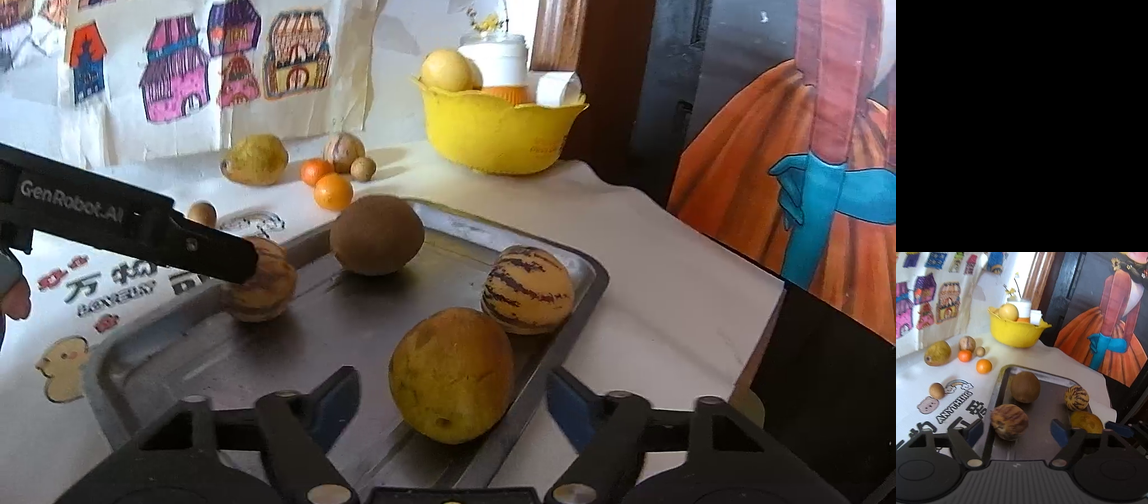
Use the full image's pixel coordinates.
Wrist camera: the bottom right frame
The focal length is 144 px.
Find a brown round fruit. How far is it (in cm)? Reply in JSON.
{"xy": [1025, 387], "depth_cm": 25.3}
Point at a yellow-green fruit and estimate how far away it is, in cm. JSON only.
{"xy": [1086, 422], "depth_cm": 20.3}
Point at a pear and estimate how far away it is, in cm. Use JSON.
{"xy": [937, 353], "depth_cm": 26.1}
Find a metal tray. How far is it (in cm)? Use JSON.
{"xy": [1043, 438], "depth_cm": 21.9}
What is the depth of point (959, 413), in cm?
21.6
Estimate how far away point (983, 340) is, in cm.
45.9
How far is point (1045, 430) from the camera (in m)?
0.233
